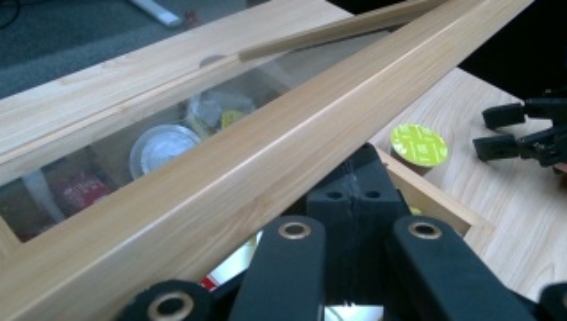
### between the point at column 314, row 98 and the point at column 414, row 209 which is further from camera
The point at column 414, row 209.

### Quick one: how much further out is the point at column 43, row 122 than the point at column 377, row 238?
0.277 m.

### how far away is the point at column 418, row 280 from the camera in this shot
0.061 m.

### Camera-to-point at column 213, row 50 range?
0.469 m.

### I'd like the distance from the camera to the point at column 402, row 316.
0.073 m.

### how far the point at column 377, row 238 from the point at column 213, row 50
0.428 m.

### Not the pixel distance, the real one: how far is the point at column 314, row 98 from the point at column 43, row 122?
0.350 m.

